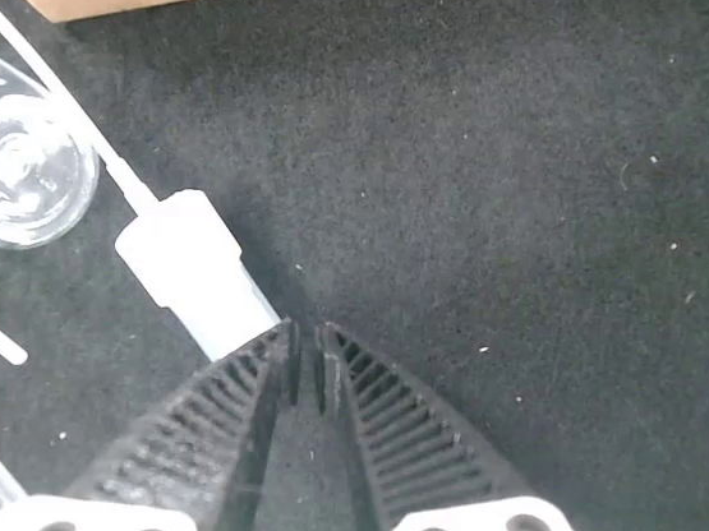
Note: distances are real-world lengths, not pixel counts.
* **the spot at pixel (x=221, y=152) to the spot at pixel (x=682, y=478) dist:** 5.6 inches
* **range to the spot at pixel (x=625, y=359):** 5.8 inches
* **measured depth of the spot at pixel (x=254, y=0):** 6.1 inches
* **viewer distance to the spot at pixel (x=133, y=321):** 6.0 inches
